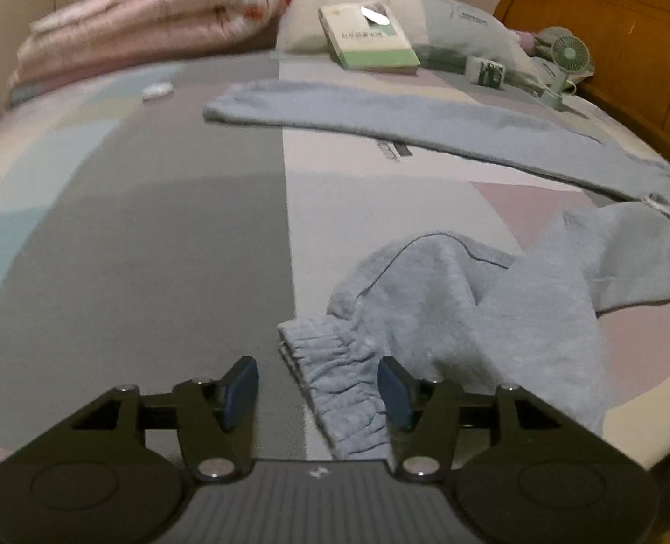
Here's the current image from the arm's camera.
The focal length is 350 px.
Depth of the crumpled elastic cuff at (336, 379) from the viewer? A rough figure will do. about 0.15 m
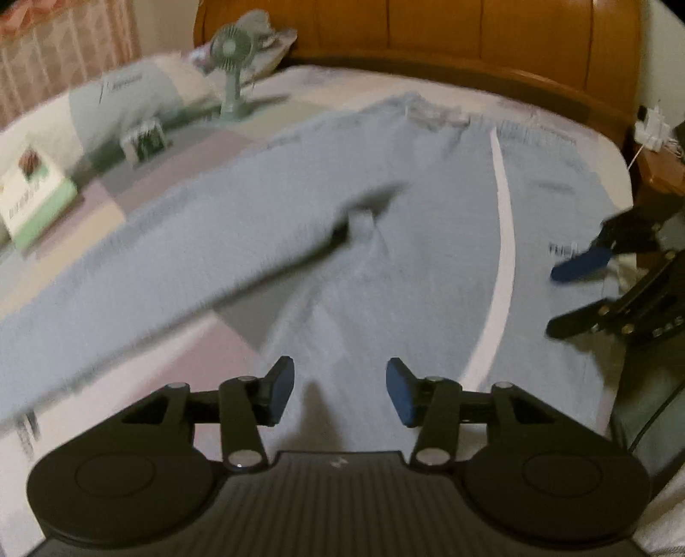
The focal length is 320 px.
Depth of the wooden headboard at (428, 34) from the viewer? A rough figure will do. about 0.58 m
